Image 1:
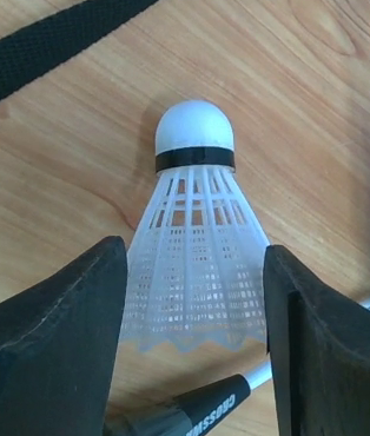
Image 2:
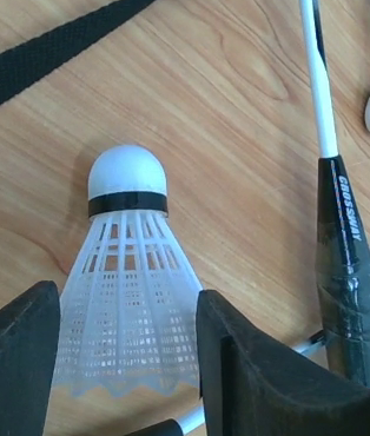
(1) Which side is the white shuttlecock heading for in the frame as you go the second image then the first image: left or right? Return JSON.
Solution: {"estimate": "right"}
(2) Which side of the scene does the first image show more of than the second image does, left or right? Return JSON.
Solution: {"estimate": "left"}
